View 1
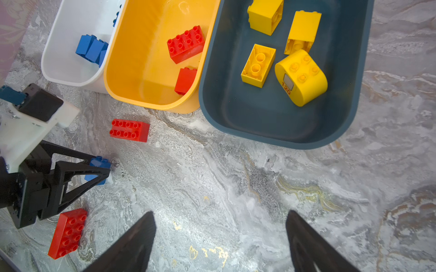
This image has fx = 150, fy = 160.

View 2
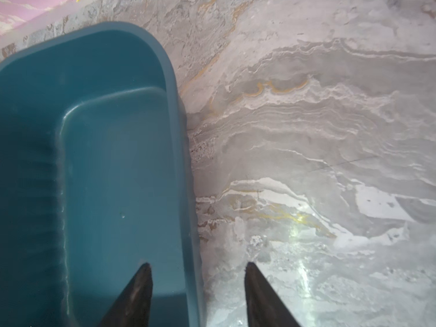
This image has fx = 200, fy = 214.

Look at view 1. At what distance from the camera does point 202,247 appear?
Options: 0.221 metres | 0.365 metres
0.221 metres
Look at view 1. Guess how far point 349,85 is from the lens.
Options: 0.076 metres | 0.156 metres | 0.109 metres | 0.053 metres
0.156 metres
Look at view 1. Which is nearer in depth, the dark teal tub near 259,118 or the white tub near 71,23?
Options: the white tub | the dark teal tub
the dark teal tub
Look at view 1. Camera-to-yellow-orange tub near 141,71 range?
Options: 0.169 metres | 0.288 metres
0.288 metres
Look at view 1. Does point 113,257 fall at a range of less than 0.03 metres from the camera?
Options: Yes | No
No
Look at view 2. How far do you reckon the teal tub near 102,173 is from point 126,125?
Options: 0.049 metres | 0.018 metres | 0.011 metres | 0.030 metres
0.049 metres
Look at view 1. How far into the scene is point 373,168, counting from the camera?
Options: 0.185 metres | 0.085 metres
0.185 metres
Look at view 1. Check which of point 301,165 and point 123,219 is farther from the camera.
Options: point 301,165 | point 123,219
point 123,219
